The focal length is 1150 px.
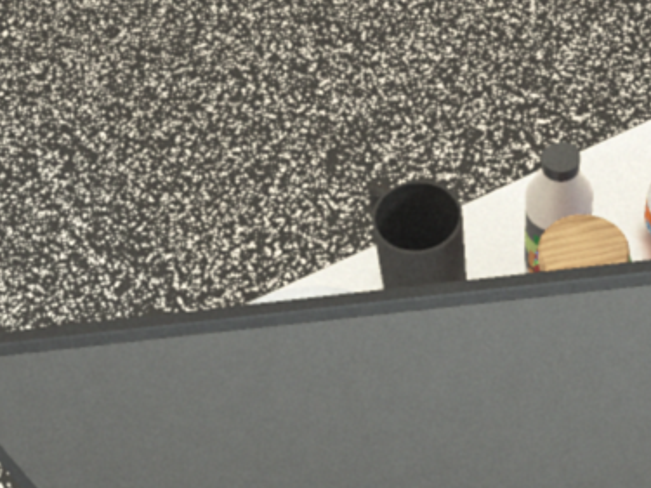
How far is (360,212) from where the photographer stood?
227.7 cm

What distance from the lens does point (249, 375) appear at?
22.06 inches

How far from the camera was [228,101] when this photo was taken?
8.195ft

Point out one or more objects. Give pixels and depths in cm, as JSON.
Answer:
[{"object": "mug", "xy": [417, 228], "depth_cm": 102.4}, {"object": "monitor", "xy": [486, 433], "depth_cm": 62.3}]

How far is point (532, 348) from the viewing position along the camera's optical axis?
1.805ft

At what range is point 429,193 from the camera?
980mm

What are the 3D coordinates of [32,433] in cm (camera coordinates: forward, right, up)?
(60.0, -15.4, -9.9)

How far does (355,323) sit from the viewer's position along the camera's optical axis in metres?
0.525

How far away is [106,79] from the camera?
2.588 m

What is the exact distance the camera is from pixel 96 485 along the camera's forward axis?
657 millimetres
